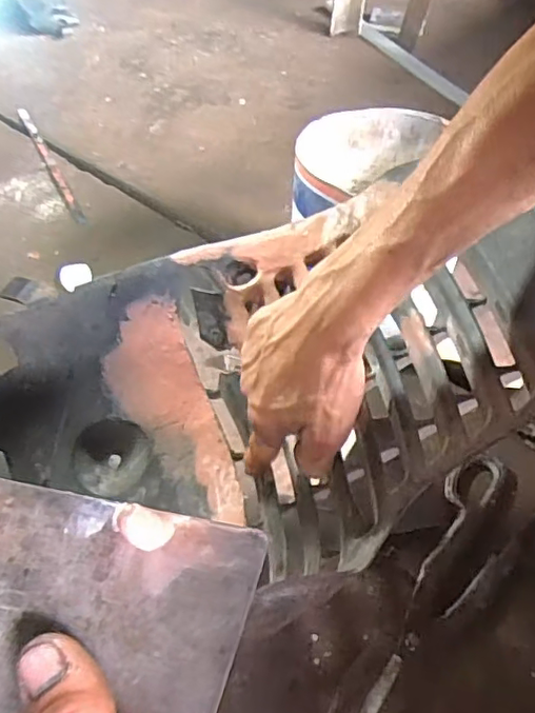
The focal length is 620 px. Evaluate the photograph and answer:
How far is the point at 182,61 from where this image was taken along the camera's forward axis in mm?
1048

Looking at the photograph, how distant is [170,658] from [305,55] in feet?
3.612

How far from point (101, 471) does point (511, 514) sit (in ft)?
1.178

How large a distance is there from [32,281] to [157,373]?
29.3 centimetres

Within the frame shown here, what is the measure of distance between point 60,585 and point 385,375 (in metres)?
0.266

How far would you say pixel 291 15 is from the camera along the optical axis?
46.46 inches

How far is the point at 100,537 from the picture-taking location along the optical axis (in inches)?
8.01

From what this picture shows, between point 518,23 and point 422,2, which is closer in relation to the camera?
point 422,2

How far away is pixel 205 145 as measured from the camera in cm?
90.2

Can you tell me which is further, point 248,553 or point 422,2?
point 422,2

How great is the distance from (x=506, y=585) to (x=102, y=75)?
0.929 m

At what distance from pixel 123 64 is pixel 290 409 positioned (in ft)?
2.864

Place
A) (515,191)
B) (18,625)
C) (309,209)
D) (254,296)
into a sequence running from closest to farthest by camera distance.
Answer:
(18,625), (515,191), (254,296), (309,209)

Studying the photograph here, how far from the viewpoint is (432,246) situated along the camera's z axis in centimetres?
31.4

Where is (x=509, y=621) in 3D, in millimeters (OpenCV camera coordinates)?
(192, 211, 480)

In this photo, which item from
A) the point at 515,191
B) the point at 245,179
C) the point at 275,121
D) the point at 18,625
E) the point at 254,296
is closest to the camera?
the point at 18,625

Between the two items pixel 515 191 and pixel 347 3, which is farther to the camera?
pixel 347 3

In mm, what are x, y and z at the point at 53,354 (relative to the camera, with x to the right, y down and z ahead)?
(-168, -1, 486)

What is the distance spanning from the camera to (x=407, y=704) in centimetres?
42.6

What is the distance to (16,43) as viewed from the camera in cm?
101.5

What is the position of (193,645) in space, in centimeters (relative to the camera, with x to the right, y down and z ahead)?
(-2.3, 9.0, 18.9)

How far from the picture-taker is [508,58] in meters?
0.292

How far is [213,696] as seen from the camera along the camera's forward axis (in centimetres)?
18.3
